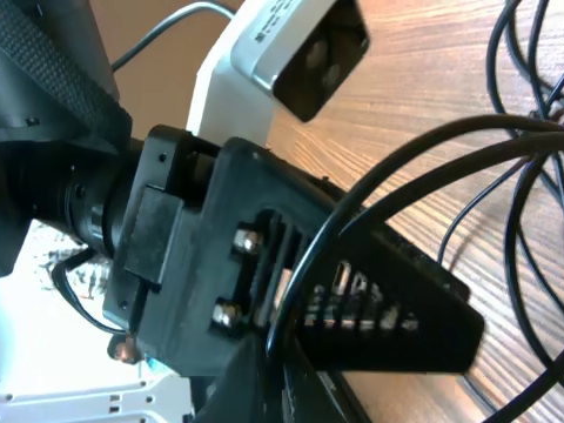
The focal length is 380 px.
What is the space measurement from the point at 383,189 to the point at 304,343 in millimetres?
275

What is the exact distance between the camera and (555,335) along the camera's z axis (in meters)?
0.206

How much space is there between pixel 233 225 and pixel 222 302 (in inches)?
0.83

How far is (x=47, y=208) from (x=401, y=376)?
11.66 inches

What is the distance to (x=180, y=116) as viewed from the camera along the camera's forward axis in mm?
755

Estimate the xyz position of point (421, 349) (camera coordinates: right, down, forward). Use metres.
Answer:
(0.034, 0.034, 0.095)

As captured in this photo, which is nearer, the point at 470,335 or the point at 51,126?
the point at 470,335

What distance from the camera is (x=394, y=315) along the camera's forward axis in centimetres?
9.5

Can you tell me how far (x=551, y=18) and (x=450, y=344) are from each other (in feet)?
0.691

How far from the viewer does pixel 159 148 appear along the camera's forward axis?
4.41 inches

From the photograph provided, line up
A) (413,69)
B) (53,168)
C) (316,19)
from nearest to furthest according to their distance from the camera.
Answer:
(316,19), (53,168), (413,69)

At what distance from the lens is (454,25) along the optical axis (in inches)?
10.84

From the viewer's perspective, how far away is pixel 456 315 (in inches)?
3.64

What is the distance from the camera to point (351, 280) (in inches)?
3.82

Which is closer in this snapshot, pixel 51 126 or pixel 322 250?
pixel 322 250

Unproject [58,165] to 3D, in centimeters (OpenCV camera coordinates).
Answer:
(-9.4, -2.0, 15.7)

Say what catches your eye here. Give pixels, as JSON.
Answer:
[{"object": "cable", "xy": [394, 176]}]

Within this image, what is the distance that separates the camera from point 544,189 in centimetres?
21.2
